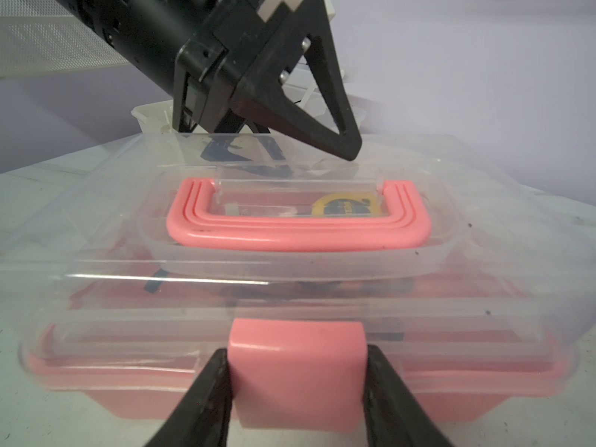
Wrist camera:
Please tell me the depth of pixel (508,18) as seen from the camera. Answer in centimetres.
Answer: 34.2 cm
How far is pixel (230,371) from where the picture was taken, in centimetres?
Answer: 8.6 cm
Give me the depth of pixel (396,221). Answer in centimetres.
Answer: 11.3 cm
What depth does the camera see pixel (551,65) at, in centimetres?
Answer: 33.7 cm
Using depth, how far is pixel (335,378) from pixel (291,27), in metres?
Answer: 0.145 m
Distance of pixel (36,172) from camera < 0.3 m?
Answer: No
